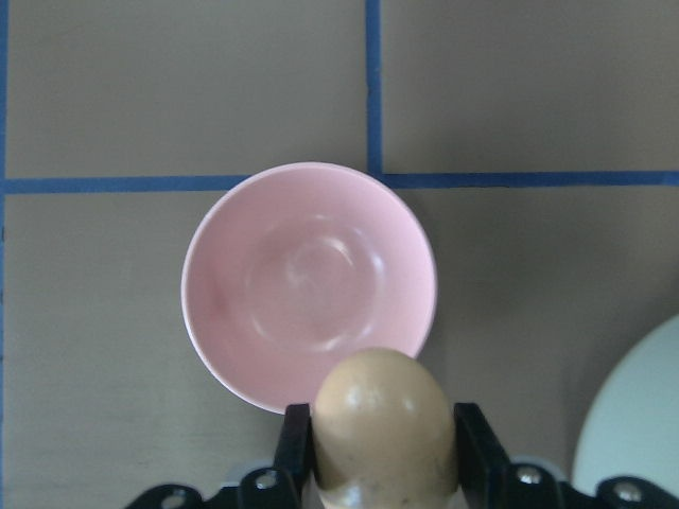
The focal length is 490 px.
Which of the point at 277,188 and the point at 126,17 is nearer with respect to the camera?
the point at 277,188

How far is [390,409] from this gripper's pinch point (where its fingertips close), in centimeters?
2.7

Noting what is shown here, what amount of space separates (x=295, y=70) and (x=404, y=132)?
76 mm

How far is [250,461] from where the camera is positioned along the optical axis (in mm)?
295

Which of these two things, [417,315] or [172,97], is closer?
[417,315]

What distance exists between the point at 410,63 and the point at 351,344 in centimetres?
17.4

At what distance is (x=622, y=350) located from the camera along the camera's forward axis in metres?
0.30

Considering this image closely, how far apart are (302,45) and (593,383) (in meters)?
0.27

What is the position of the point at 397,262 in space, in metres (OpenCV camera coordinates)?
(0.030, 0.005, 0.275)

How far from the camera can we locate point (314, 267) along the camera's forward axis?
290mm

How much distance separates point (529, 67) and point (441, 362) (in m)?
0.19

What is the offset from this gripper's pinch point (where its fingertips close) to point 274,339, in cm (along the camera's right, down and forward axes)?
(-5.2, -0.9, 12.1)

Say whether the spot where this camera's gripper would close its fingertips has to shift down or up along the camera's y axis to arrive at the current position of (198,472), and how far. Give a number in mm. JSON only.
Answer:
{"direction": "down", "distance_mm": 73}

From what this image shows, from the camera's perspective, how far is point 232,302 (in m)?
0.27

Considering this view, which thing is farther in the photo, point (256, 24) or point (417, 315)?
point (256, 24)

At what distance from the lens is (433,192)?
300mm

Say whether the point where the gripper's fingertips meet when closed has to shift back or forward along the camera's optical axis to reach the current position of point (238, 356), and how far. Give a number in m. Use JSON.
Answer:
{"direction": "forward", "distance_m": 0.099}

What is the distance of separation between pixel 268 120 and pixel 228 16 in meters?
0.07

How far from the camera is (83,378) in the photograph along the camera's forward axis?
294 millimetres

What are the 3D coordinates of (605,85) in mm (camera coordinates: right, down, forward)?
(162, -104, 304)

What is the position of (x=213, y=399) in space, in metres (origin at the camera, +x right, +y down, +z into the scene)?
(-0.078, 0.088, 0.295)

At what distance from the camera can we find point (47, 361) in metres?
0.29

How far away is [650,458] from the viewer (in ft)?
0.94

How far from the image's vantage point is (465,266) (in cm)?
30.1

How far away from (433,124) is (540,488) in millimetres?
234
